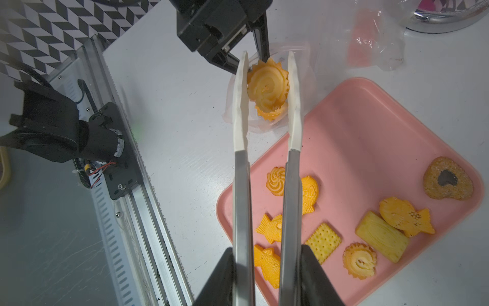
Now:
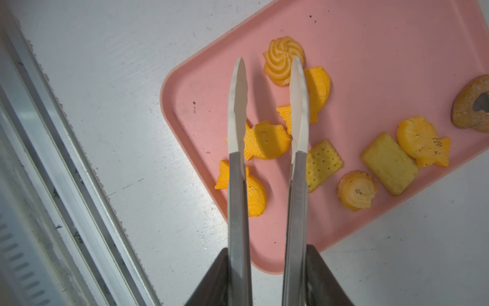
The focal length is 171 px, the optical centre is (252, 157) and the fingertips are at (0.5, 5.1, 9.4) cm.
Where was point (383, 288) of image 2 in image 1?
out of view
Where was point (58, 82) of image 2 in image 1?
[164, 206]
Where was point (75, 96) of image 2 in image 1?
[171, 212]
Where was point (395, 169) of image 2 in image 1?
[386, 240]
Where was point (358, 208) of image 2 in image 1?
[364, 277]
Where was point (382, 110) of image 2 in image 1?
[364, 193]
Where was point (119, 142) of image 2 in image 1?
[193, 237]
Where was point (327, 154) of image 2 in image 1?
[327, 234]
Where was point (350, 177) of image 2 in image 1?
[350, 249]
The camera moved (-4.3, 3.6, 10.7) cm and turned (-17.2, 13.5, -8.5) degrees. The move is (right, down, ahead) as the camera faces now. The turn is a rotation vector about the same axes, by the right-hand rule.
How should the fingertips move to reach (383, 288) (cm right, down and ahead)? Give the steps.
In image 1: out of view, so can't triangulate
Depth ≈ 19.9 cm
Right of the camera ≈ 15.3 cm
Down from the camera ≈ 14.1 cm
Offset = (right, down, depth) - fingertips = (15.3, 14.1, 19.9) - (0.5, 5.1, 9.4) = (14.8, 9.0, 10.5) cm
Is that point where the fingertips would close? no
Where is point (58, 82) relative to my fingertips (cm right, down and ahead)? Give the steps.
In image 1: (164, 206)
Lens distortion: small, but non-square pixels can throw off triangulation
Depth ≈ 18.5 cm
Right of the camera ≈ -21.1 cm
Down from the camera ≈ -7.6 cm
Offset = (right, down, depth) - fingertips = (-21.1, -7.6, 18.5) - (0.5, 5.1, 9.4) = (-21.6, -12.7, 9.1) cm
Is that point where the fingertips would close? no
